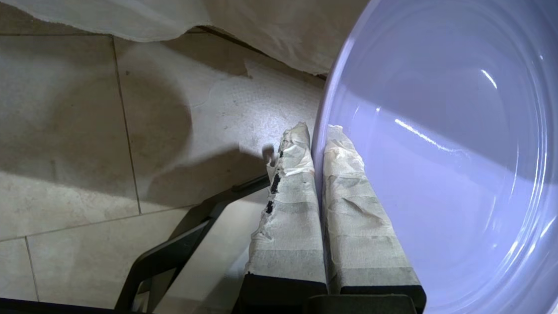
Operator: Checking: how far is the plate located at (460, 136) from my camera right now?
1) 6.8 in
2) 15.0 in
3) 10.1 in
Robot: 1
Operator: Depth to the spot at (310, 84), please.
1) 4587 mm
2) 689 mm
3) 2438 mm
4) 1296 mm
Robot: 2
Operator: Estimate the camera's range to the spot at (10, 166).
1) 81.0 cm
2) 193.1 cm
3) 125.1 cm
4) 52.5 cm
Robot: 4
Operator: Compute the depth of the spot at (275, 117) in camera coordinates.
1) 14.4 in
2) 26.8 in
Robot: 2
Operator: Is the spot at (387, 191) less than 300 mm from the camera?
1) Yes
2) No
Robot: 1
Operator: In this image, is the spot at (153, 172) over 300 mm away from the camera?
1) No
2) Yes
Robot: 2
